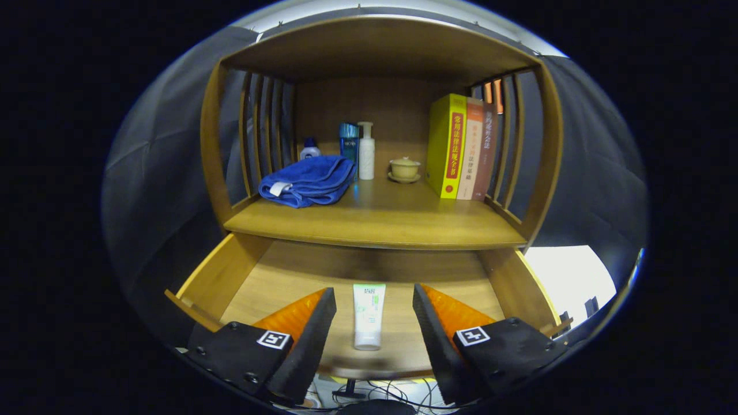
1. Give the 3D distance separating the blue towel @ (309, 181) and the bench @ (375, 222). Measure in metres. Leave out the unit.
0.167
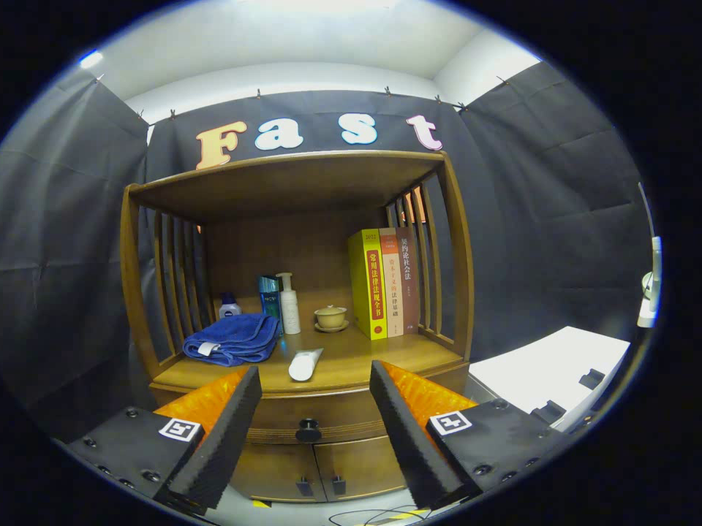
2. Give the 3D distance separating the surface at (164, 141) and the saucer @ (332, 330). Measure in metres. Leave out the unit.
1.184
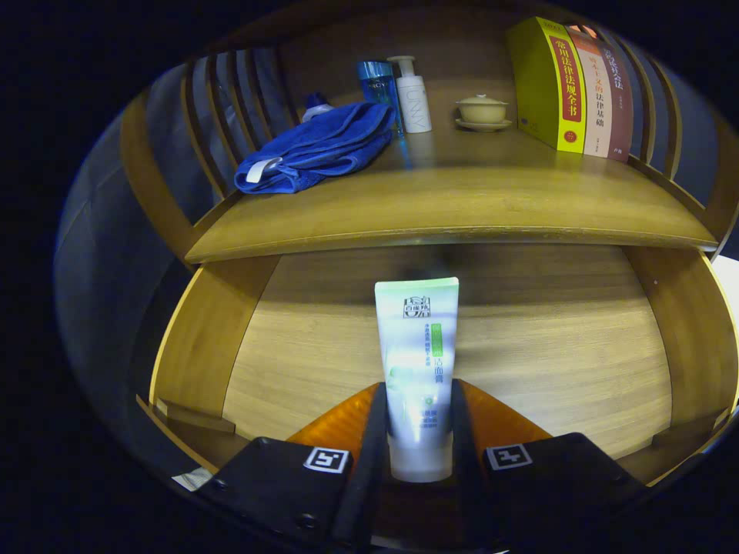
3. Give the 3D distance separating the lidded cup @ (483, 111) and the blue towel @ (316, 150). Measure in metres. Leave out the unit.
0.256
